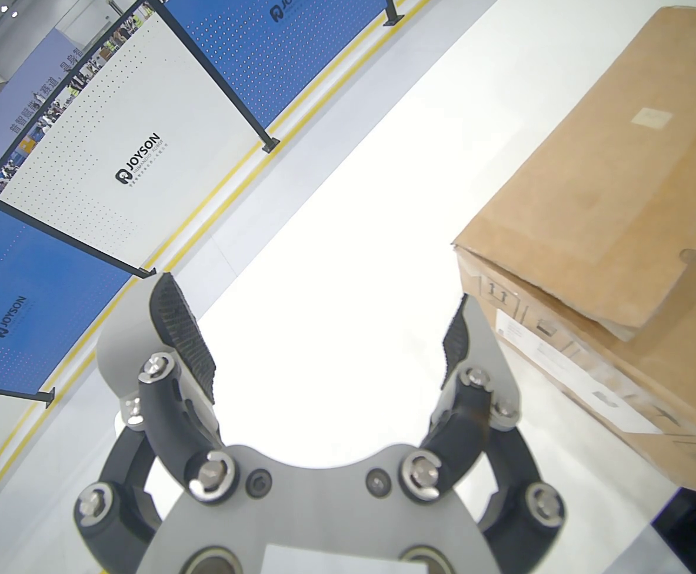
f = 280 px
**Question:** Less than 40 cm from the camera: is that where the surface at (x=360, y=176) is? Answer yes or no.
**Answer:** No

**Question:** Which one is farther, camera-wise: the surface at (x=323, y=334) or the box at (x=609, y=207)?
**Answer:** The surface at (x=323, y=334)

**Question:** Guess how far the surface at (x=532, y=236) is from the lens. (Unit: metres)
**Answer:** 0.192 m

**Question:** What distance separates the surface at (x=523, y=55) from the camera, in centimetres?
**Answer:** 47.2 cm

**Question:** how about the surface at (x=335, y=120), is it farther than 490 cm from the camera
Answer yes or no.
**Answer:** No

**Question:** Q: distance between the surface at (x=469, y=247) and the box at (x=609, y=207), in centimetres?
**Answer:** 8.6 cm

